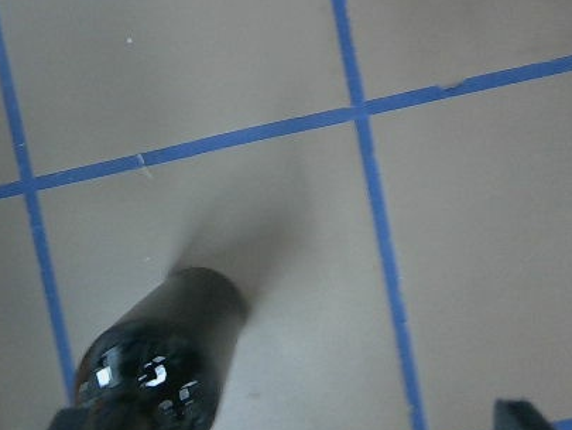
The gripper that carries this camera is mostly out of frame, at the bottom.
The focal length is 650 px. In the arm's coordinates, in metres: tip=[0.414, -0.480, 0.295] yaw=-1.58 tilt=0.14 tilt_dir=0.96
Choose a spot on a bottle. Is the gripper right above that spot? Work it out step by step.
Bottle: at (160, 368)
Going straight down, the gripper lands at: (310, 255)
Gap right in the image ~ -0.067 m
Gap up in the image ~ -0.030 m
Image right, in the arm's axes = (cos(yaw), sin(yaw)) = (cos(-1.58), sin(-1.58)) = (-0.009, -1.000)
Image up, in the arm's axes = (-sin(yaw), cos(yaw)) = (1.000, -0.009)
Move = gap right * image right + gap up * image up = -0.067 * (-0.009, -1.000) + (-0.030) * (1.000, -0.009) = (-0.029, 0.067) m
New position = tip + move = (0.414, -0.480) + (-0.029, 0.067) = (0.385, -0.413) m
Length of the move = sqrt((-0.029)**2 + 0.067**2) = 0.073 m
Lined up (within 0.02 m)? 0.073 >= 0.02, so no
